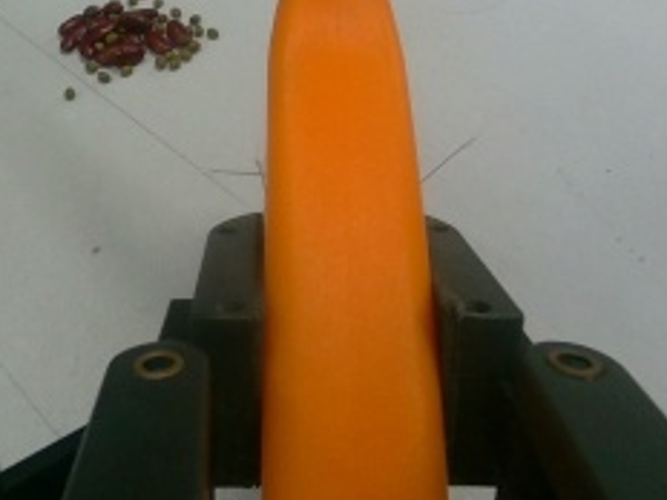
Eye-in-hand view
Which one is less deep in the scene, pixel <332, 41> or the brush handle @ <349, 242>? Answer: the brush handle @ <349, 242>
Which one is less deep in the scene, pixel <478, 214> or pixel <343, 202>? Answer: pixel <343, 202>
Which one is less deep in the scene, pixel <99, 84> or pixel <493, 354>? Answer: pixel <493, 354>
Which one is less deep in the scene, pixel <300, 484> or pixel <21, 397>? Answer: pixel <300, 484>
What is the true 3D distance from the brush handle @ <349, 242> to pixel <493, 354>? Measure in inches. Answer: 0.9 inches
